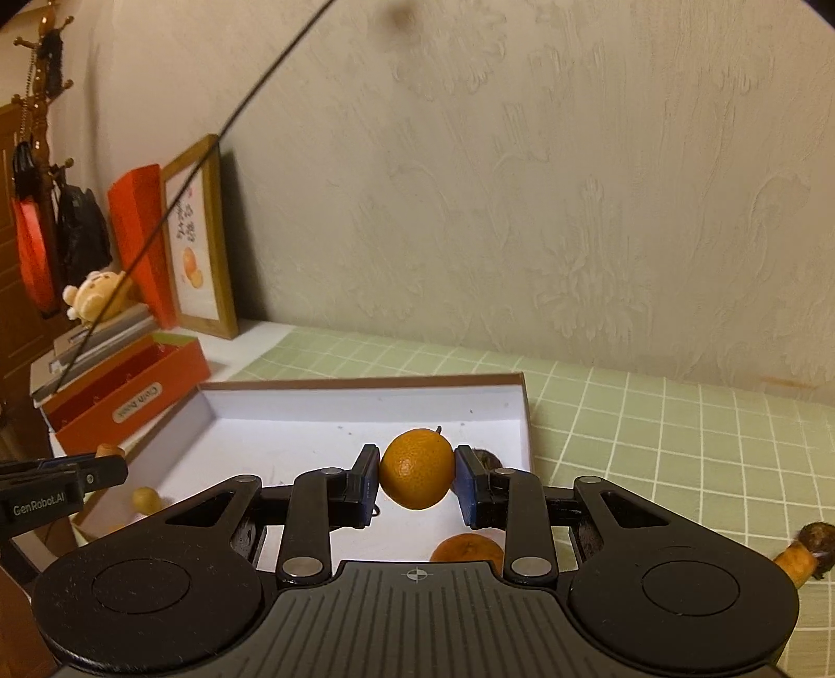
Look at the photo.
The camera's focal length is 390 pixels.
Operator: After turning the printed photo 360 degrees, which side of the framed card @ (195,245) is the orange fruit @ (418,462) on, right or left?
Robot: right
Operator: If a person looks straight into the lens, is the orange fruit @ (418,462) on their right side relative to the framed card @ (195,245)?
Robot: no
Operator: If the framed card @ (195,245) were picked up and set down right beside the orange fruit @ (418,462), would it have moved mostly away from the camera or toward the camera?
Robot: toward the camera
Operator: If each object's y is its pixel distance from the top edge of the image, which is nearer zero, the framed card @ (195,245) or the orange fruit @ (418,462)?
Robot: the framed card
